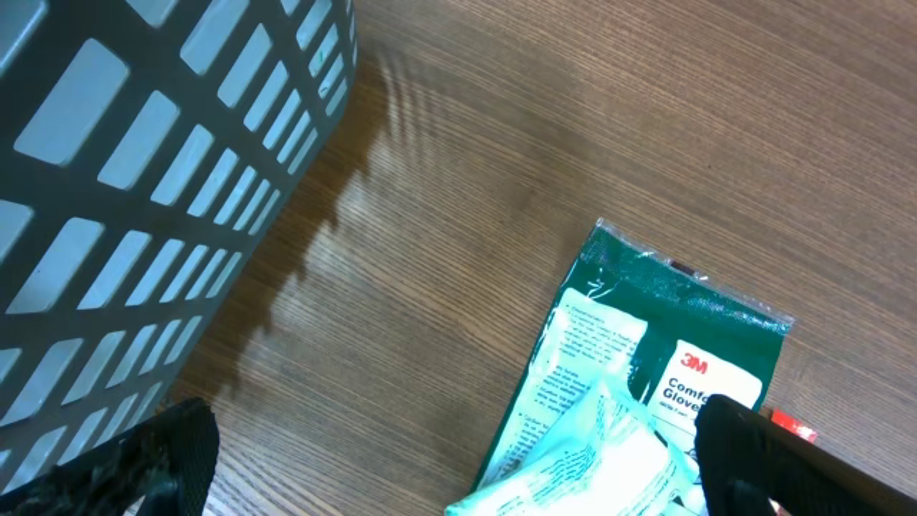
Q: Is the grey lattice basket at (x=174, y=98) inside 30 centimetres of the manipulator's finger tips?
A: Yes
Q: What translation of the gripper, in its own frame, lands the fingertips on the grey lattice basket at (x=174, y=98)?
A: 7.4 centimetres to the left, 5.7 centimetres up, 5.5 centimetres forward
